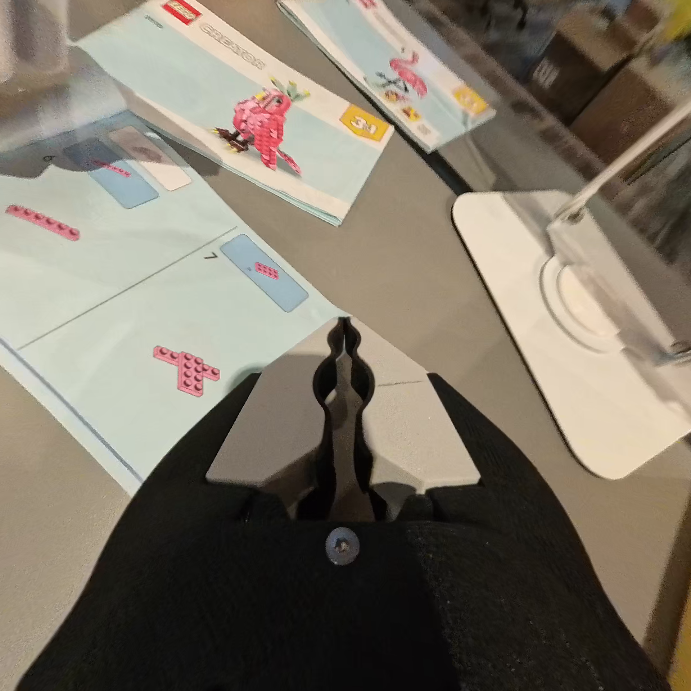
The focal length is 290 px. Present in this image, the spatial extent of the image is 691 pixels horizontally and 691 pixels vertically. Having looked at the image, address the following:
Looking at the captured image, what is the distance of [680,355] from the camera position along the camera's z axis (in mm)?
211

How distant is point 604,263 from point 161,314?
1.130 ft

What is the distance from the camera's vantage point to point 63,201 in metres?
0.15

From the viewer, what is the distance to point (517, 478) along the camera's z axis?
6.5cm

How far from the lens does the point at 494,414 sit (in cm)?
17.7

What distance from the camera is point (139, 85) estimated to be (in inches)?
7.29

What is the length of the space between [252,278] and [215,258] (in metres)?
0.02

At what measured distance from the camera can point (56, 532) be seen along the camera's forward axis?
106mm

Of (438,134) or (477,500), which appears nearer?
(477,500)

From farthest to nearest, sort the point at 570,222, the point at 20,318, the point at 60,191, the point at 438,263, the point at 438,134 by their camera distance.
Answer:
the point at 438,134 > the point at 570,222 > the point at 438,263 > the point at 60,191 > the point at 20,318

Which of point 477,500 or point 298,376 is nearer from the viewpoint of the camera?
point 477,500

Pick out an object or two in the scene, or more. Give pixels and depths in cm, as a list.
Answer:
- open instruction booklet (131,318): 13.8 cm

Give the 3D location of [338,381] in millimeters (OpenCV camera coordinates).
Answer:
(-4, 19, 156)

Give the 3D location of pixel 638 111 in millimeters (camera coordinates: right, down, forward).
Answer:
(1723, -1376, 1704)

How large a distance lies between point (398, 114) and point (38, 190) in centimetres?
25.9

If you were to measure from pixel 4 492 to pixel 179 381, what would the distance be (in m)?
0.07

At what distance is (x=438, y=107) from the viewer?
0.904 ft

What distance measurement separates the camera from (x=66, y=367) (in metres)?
0.12
